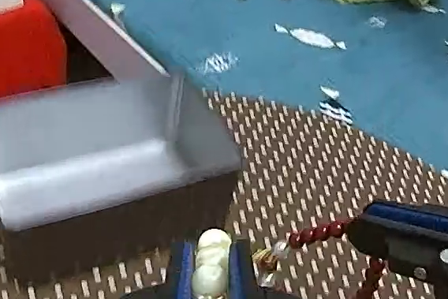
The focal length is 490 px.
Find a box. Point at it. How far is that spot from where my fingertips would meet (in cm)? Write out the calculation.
Where the fingertips would meet: at (207, 258), depth ≈ 13.1 cm
Box: at (100, 173), depth ≈ 33.8 cm
Forward = object depth − fingertip depth = 33.8 − 13.1 = 20.7 cm
Right of the fingertips ≈ -7.6 cm
Down from the fingertips ≈ -0.5 cm
Total distance = √(forward² + right² + down²) = √(20.7² + (-7.6)² + (-0.5)²) = 22.1 cm
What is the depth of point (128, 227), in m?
0.265
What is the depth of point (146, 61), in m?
1.016
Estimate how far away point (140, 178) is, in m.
0.343
